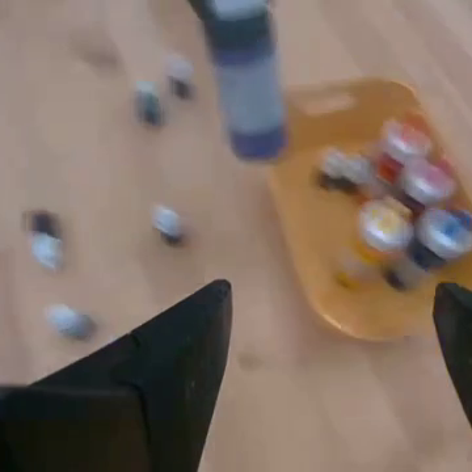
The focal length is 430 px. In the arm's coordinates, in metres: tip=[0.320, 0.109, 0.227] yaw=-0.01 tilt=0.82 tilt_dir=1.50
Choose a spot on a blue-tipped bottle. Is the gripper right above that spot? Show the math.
Blue-tipped bottle: at (236, 46)
Going straight down, the gripper lands at: (294, 400)
Gap right in the image ~ -0.038 m
Gap up in the image ~ 0.138 m
Image right, in the arm's axes = (cos(yaw), sin(yaw)) = (cos(-0.01), sin(-0.01)) = (1.000, -0.010)
Image up, in the arm's axes = (-sin(yaw), cos(yaw)) = (0.010, 1.000)
Move = gap right * image right + gap up * image up = -0.038 * (1.000, -0.010) + 0.138 * (0.010, 1.000) = (-0.037, 0.138) m
Target = tip + move = (0.320, 0.109) + (-0.037, 0.138) = (0.283, 0.247) m
Length of the move = sqrt((-0.037)**2 + 0.138**2) = 0.143 m
Lined up (within 0.02 m)? 0.143 >= 0.02, so no
